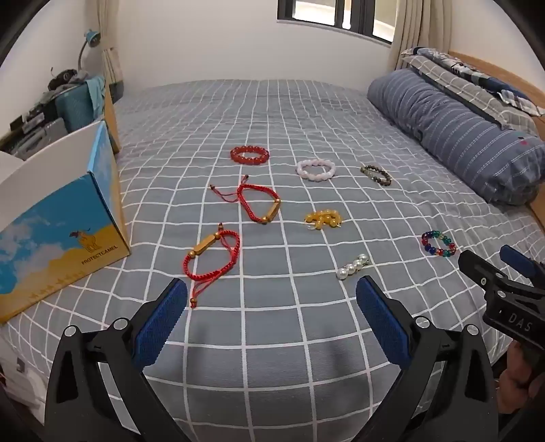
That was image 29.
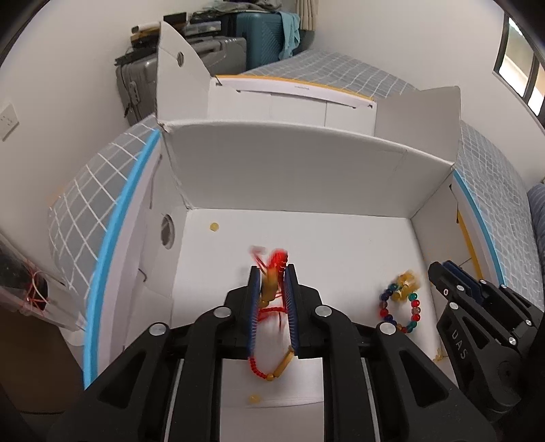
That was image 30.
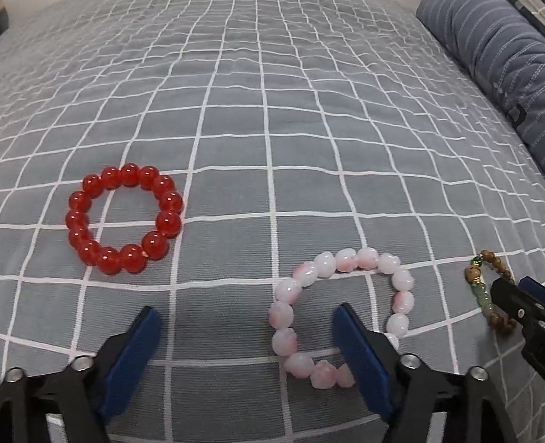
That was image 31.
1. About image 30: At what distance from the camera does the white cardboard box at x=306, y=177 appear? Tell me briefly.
Close to 21.0 cm.
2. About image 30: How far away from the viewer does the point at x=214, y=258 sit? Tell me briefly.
Roughly 21.7 cm.
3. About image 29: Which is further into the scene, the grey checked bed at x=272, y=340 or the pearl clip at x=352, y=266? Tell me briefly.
The pearl clip is further.
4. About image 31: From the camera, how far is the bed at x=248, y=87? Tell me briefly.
The bed at x=248, y=87 sits about 22.7 cm away.
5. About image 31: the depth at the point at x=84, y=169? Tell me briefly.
Looks like 14.9 cm.
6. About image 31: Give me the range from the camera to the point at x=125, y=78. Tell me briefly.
About 22.7 cm from the camera.
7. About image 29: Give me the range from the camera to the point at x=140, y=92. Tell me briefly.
Depth: 86.7 cm.
